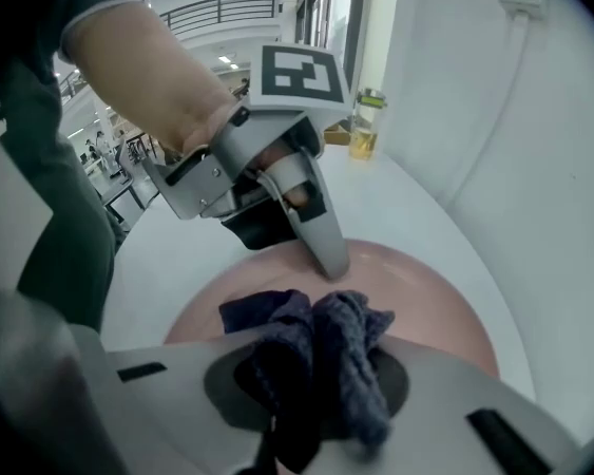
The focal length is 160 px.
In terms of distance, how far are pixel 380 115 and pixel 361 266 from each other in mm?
387

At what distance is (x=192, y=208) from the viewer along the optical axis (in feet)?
0.34

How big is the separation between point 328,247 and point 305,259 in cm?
3.1

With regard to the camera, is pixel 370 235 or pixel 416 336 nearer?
pixel 416 336

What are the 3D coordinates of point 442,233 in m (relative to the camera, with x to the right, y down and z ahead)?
(0.252, -0.008, 0.212)

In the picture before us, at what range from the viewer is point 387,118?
0.38 meters

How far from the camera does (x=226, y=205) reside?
109mm

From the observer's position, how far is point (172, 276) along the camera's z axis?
171mm

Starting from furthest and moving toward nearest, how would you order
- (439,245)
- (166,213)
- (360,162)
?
(360,162) → (166,213) → (439,245)

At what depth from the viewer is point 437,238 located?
206 millimetres

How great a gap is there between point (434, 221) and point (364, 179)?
164 mm

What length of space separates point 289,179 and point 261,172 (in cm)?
2.0

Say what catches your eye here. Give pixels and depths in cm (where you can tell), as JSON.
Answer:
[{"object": "bunched dark blue cloth", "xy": [321, 367]}, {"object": "plate", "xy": [426, 298], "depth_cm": 11.8}]

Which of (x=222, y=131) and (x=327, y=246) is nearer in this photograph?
(x=222, y=131)

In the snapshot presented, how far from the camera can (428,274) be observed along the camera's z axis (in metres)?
0.12

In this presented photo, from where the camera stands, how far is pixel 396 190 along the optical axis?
29.1cm

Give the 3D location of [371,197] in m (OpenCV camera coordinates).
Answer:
(0.138, -0.075, 0.271)

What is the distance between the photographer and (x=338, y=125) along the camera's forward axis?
55.6 centimetres
